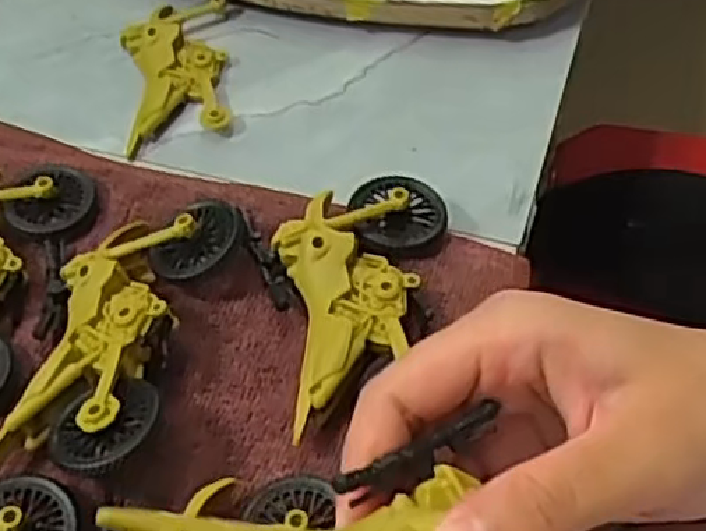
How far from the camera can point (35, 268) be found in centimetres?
34.5

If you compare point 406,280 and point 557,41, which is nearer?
point 406,280

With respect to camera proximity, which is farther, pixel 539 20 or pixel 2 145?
pixel 539 20

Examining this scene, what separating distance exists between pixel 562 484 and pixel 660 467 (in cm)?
2.3

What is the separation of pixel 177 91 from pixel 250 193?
7.3cm

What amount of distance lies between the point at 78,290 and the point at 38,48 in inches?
7.03

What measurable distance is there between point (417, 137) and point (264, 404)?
0.155 metres

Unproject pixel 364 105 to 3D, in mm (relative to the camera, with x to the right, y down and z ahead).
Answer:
(5, -74, 419)

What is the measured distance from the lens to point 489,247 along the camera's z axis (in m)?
0.359

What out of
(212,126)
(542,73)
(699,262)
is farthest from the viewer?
(699,262)

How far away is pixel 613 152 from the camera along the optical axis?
2.695 feet

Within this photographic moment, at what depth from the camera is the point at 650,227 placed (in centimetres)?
72.3

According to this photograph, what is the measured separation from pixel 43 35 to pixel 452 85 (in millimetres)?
204

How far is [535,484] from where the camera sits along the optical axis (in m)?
0.194

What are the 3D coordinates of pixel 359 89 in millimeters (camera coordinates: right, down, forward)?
(3, -82, 426)

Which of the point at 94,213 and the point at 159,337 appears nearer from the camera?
the point at 159,337

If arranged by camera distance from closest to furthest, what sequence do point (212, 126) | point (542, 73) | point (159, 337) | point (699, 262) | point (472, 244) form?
point (159, 337)
point (472, 244)
point (212, 126)
point (542, 73)
point (699, 262)

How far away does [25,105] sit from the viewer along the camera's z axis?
1.363 feet

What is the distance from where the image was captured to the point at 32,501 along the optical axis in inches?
10.93

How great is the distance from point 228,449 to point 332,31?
0.233 meters

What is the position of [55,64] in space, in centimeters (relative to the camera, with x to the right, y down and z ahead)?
(-14.4, -9.7, 43.4)

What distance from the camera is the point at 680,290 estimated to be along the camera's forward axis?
2.327 feet

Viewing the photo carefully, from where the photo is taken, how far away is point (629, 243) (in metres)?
0.729
